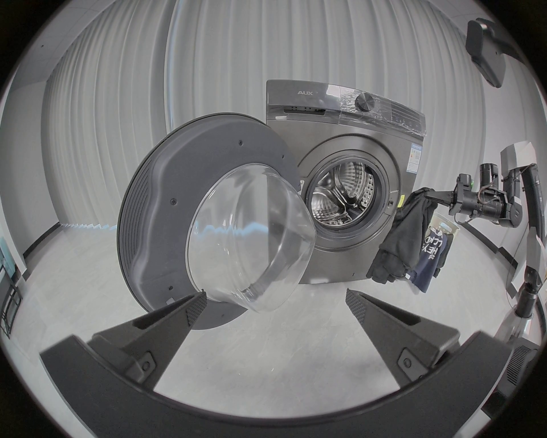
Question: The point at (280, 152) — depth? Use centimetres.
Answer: I'd estimate 29.8 centimetres.

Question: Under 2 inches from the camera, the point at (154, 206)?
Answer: No.

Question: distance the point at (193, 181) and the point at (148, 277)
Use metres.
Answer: Best guess: 0.133 metres.

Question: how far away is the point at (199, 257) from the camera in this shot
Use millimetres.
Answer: 199 millimetres or so.

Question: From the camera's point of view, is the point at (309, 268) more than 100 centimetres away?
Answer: No.

